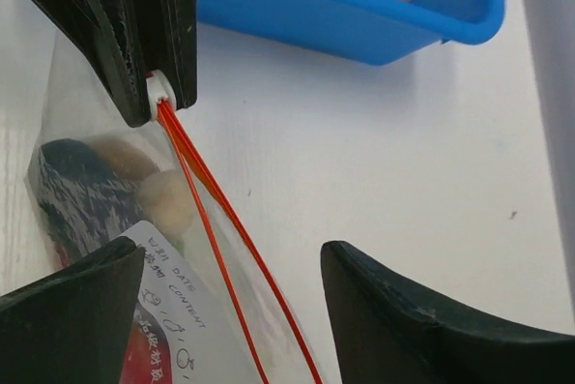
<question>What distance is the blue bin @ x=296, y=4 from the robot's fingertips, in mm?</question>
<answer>270 millimeters</answer>
